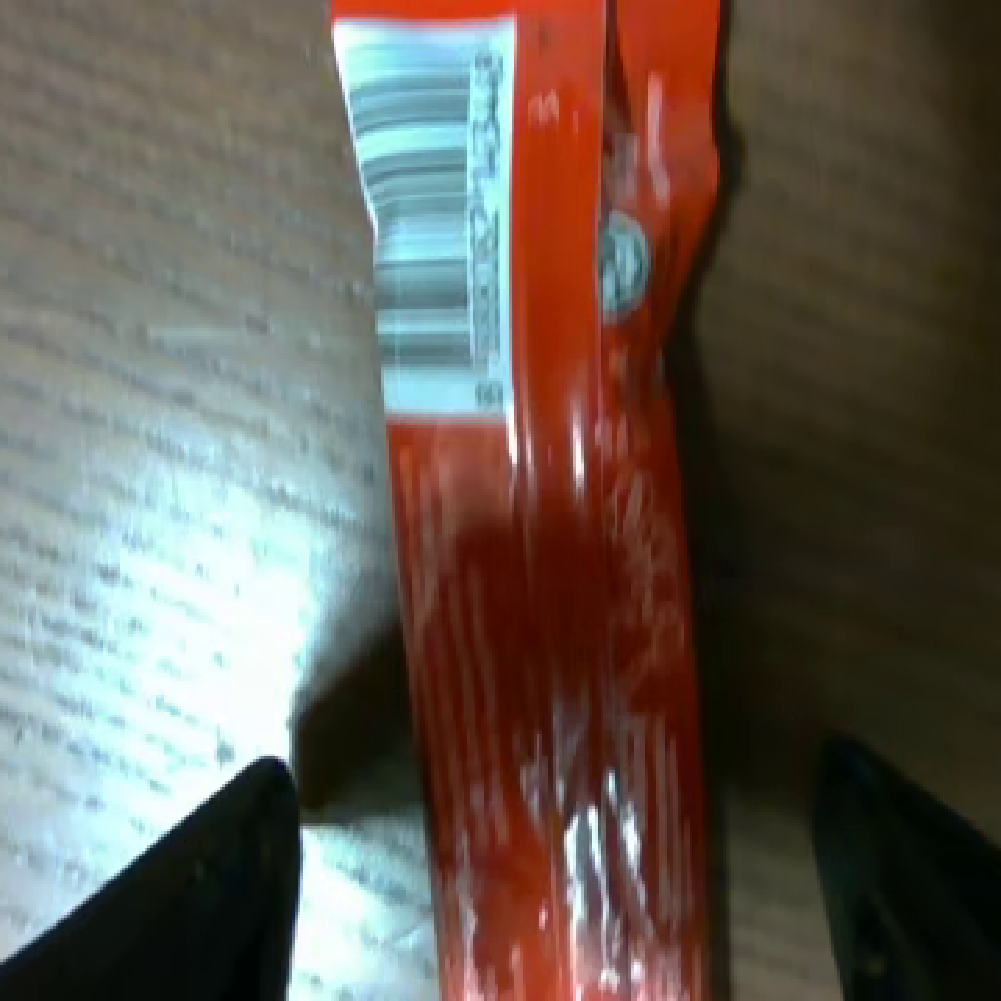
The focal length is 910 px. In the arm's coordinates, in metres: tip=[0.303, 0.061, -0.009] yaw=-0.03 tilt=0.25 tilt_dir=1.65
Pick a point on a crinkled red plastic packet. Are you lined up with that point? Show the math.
Crinkled red plastic packet: pixel (532, 123)
Where the gripper would land: (531, 827)
Gap right in the image ~ 0.000 m
Gap up in the image ~ 0.068 m
Image right, in the arm's axes = (cos(yaw), sin(yaw)) = (cos(-0.03), sin(-0.03)) = (1.000, -0.030)
Image up, in the arm's axes = (-sin(yaw), cos(yaw)) = (0.030, 1.000)
Move = gap right * image right + gap up * image up = 0.000 * (1.000, -0.030) + 0.068 * (0.030, 1.000) = (0.002, 0.068) m
Goal = tip + move = (0.303, 0.061) + (0.002, 0.068) = (0.305, 0.129) m
Length of the move = sqrt(0.002**2 + 0.068**2) = 0.068 m
Lined up (within 0.02 m)? 0.068 >= 0.02, so no
